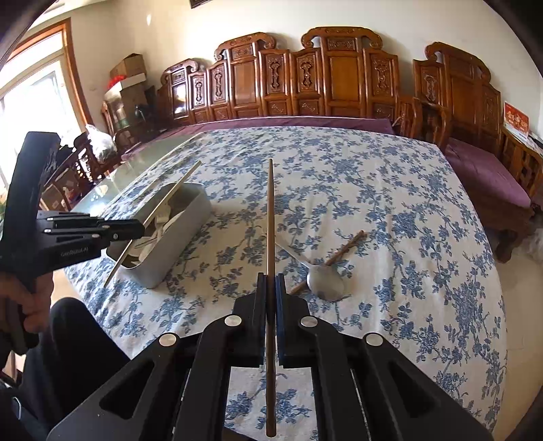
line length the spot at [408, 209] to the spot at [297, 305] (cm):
33.8
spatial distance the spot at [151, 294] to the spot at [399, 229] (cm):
40.2
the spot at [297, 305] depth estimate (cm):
9.3
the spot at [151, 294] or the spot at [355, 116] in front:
spot at [151, 294]
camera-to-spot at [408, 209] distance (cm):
32.1
